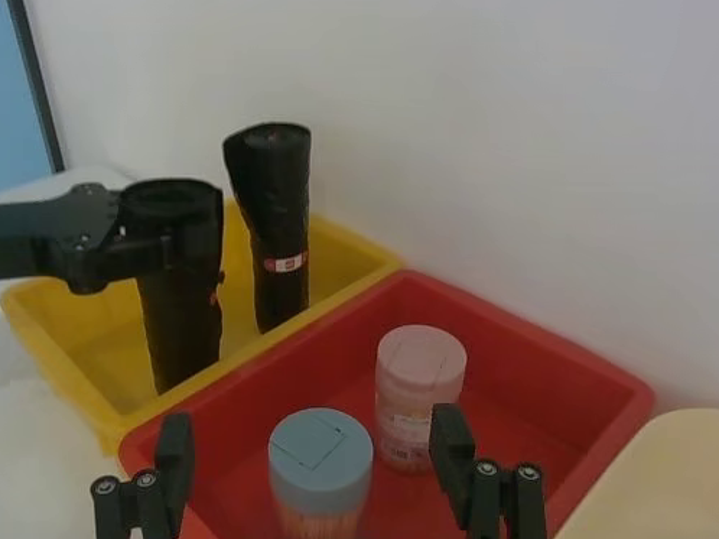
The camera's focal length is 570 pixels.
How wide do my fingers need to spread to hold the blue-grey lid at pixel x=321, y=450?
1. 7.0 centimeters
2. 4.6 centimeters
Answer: 2
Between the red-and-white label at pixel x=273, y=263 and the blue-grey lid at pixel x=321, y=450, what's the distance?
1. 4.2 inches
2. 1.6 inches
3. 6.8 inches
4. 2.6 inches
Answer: 3
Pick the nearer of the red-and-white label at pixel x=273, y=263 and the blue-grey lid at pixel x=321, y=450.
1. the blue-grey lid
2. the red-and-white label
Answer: 1
